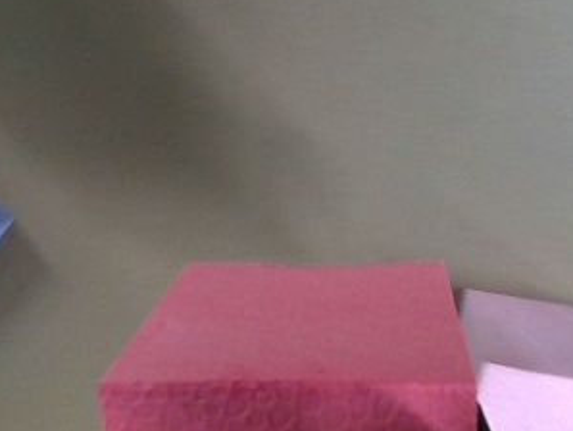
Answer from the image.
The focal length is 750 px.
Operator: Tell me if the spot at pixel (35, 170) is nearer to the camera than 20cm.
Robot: no
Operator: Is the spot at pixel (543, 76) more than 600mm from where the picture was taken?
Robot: no
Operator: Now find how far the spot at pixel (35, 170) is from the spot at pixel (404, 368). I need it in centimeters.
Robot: 26.0cm
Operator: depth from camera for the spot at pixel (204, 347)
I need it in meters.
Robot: 0.127m
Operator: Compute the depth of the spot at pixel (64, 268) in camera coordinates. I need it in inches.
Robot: 13.8in
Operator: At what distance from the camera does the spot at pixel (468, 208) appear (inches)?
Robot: 12.4in
